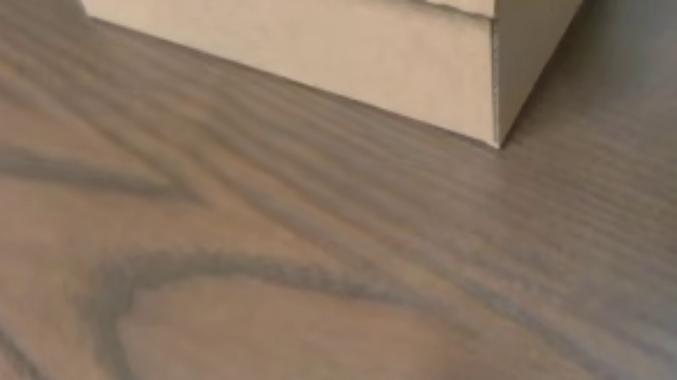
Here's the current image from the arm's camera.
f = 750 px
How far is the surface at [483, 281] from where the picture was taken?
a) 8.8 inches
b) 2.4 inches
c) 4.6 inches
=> a)
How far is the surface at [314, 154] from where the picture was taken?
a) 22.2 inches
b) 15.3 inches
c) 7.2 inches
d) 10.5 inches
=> d)
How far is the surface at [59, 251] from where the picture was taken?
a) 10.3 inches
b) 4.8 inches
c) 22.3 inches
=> a)
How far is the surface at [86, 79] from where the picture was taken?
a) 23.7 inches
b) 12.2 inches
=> b)
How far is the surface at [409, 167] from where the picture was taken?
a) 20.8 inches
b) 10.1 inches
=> b)
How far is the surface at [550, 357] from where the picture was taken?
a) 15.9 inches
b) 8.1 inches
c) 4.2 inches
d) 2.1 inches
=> b)
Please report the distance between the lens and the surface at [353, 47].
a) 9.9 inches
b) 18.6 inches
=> a)
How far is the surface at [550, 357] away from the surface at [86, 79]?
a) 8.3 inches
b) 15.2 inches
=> a)
